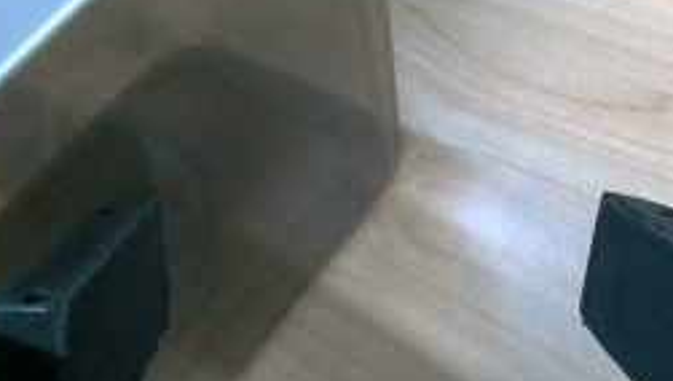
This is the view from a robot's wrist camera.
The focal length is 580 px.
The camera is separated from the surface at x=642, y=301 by 8.7 cm.
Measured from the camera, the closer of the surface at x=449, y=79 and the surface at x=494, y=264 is the surface at x=494, y=264.
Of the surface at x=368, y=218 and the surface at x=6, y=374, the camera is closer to the surface at x=6, y=374.
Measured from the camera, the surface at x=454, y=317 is 15.6 cm away.
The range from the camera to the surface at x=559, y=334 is 14.7 cm.
